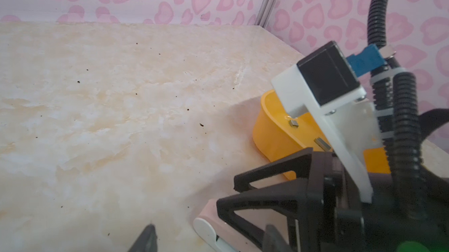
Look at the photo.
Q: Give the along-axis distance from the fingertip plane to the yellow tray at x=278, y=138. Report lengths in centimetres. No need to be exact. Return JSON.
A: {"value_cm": 18}
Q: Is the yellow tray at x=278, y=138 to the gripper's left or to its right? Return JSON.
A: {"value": "right"}
